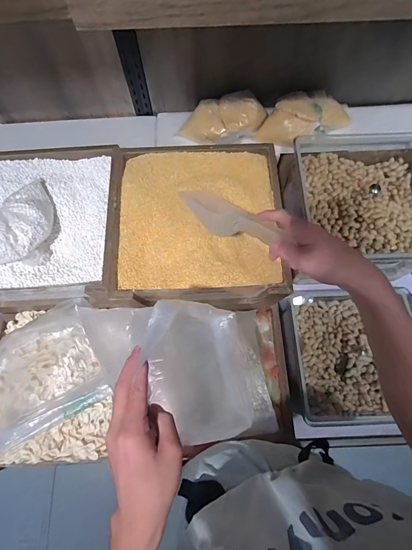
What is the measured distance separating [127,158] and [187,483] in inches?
25.49

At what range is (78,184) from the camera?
0.719 metres

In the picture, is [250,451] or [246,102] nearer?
[250,451]

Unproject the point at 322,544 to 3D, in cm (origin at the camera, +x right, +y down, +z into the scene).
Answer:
(10.3, 23.8, 27.7)

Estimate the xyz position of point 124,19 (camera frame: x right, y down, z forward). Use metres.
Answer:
(-0.093, -0.293, 0.360)

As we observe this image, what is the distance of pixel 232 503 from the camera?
406 millimetres

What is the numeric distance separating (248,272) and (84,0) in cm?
44.8

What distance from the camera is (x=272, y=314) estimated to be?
2.565 feet

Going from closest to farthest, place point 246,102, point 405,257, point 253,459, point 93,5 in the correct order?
point 93,5, point 253,459, point 405,257, point 246,102

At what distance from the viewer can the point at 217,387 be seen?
0.477m

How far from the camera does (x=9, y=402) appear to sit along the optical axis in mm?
682

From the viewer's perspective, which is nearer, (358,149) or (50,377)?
(50,377)

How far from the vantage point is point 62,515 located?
1.479m

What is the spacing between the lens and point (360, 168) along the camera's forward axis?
0.757 meters

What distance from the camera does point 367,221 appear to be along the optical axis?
66.6cm

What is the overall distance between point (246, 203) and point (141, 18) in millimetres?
365

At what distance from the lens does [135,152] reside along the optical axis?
0.695m

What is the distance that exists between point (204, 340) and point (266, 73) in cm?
60.9

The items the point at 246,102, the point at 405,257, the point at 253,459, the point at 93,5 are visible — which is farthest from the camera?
the point at 246,102

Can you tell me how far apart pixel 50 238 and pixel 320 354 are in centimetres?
68.7

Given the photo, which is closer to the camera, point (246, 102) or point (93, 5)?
point (93, 5)

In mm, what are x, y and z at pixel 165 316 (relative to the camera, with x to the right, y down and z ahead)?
(-50, 52, 387)

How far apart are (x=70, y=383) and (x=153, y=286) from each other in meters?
0.290
